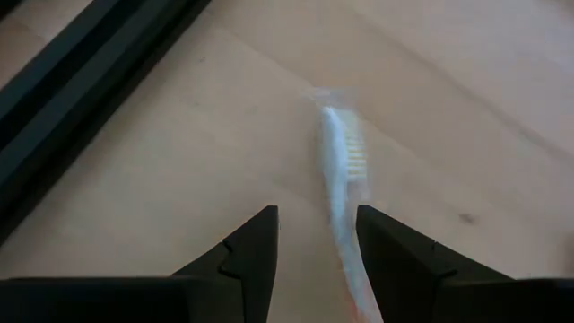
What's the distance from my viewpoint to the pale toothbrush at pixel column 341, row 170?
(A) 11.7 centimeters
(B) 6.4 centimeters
(A) 11.7 centimeters
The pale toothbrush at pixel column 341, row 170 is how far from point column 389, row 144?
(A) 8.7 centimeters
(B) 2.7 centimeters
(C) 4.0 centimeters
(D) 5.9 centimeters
(B) 2.7 centimeters
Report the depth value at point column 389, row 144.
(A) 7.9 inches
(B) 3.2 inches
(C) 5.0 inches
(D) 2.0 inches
(C) 5.0 inches
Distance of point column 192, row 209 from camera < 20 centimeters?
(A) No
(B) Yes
(B) Yes
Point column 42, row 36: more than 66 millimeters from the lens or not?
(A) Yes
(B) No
(A) Yes
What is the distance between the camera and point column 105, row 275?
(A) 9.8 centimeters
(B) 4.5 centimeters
(A) 9.8 centimeters
